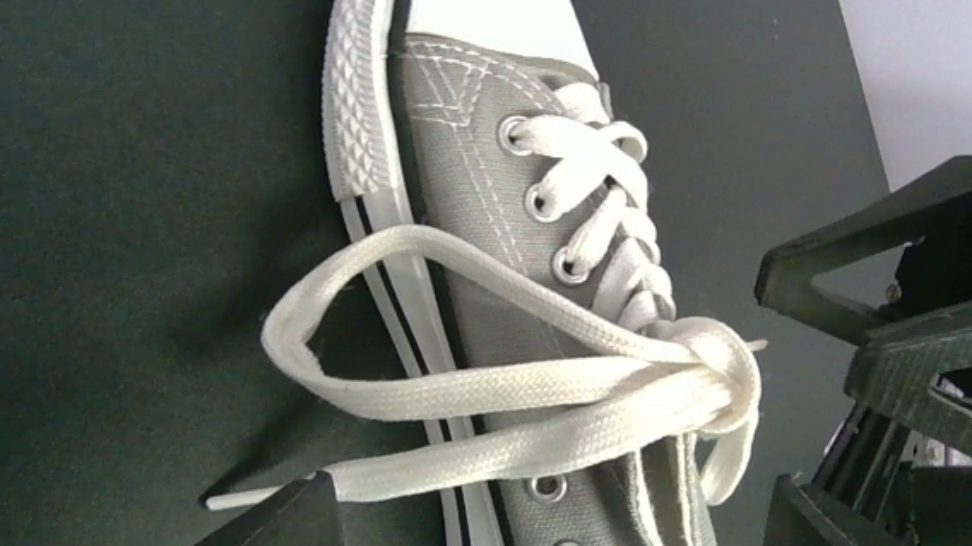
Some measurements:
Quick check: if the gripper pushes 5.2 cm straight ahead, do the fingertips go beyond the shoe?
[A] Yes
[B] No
B
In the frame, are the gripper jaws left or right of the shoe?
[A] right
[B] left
A
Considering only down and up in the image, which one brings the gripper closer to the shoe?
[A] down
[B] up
B
